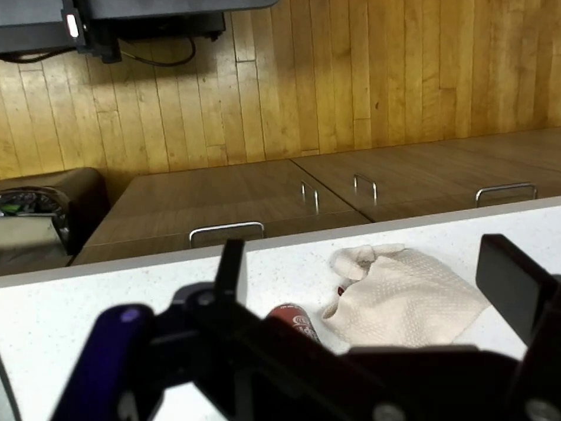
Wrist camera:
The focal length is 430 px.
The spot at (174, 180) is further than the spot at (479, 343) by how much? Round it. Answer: Around 0.5 m.
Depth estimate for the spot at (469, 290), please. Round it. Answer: Around 0.5 m.
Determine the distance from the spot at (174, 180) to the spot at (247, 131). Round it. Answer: Around 0.3 m.
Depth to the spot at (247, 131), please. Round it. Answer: Around 1.3 m.
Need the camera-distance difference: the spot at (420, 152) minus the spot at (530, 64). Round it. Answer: Around -0.2 m.
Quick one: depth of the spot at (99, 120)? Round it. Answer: Around 1.2 m.
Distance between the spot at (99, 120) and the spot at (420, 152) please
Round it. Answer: Around 0.9 m.
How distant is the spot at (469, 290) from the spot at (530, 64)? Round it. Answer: Around 1.2 m.
